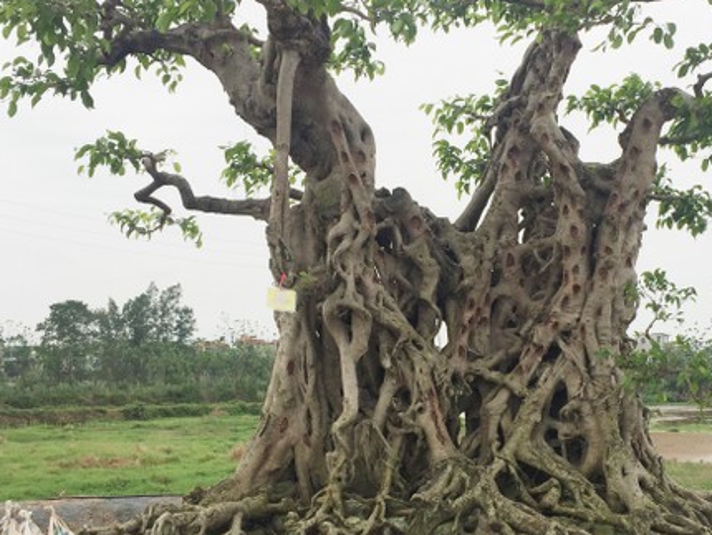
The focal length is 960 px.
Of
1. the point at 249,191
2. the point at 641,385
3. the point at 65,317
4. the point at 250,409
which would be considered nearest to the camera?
the point at 641,385

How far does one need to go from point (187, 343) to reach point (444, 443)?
4688cm

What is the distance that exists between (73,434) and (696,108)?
27.4 metres

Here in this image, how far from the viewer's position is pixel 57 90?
647cm

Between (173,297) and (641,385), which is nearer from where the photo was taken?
(641,385)

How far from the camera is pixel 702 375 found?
5544 millimetres

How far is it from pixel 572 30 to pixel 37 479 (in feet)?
55.0

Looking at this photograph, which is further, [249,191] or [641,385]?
[249,191]

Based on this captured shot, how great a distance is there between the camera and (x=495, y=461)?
6094mm

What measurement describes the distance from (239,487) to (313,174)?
241cm

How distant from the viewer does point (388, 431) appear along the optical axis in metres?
6.47

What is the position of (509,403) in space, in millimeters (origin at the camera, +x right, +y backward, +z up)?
(1068, -6561, -948)

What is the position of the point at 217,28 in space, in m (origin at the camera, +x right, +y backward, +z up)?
(-0.92, -6.77, 1.61)

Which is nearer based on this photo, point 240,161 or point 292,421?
point 292,421

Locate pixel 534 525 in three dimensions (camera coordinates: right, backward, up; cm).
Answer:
(103, -542, -151)

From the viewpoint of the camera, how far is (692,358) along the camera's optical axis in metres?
5.55

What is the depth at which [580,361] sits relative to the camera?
6452 millimetres

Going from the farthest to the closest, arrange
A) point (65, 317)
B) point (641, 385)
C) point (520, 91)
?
point (65, 317) → point (520, 91) → point (641, 385)

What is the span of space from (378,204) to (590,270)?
1651 millimetres

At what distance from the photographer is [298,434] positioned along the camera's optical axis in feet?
21.5

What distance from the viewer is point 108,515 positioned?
14027 mm

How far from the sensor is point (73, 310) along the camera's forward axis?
47.7 m

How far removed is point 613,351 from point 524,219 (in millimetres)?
1629
